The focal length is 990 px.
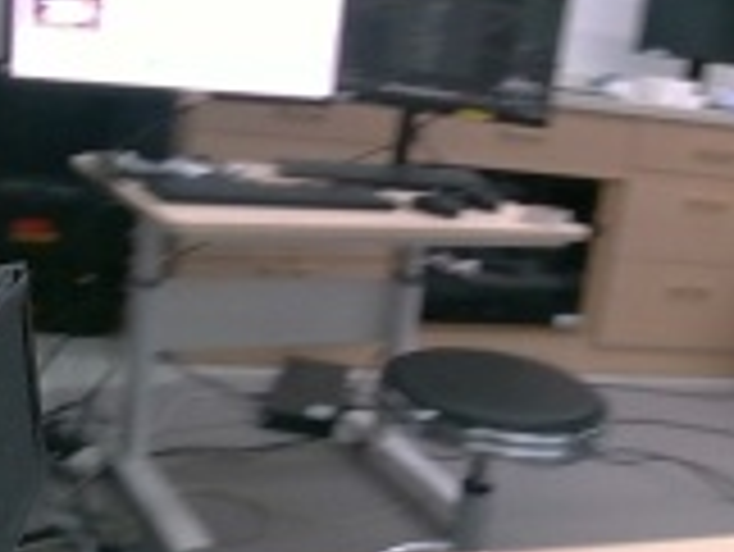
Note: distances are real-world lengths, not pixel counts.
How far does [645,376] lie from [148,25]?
6.745 feet

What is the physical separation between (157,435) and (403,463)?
57.2 centimetres

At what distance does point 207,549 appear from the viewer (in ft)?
5.603

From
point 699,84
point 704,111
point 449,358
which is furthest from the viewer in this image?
point 699,84

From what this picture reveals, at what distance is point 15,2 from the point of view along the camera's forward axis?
5.273 ft

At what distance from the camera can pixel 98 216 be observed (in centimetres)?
274.0

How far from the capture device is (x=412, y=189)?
1.934 metres

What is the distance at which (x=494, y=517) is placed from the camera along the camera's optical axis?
2087 millimetres

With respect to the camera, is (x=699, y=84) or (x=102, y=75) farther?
(x=699, y=84)

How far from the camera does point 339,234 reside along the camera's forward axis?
1541 millimetres

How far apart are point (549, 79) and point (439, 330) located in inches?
41.60

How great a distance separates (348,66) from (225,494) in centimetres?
90.2

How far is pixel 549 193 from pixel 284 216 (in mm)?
1610

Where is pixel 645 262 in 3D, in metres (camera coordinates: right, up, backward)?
(0.842, 0.042, -3.057)

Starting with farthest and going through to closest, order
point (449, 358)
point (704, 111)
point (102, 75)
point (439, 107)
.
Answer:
1. point (704, 111)
2. point (439, 107)
3. point (102, 75)
4. point (449, 358)

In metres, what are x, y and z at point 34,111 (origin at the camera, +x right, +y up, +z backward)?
(-0.951, 0.469, -2.778)

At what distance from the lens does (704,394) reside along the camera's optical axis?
10.086 feet

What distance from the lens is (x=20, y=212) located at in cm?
272.5

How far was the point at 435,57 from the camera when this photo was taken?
1.987 meters

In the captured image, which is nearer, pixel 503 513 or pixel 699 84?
pixel 503 513

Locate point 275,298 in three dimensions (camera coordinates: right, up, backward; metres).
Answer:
(-0.188, -0.046, -2.015)

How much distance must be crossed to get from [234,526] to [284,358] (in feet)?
3.091

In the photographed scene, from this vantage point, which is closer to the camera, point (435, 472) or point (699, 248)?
point (435, 472)
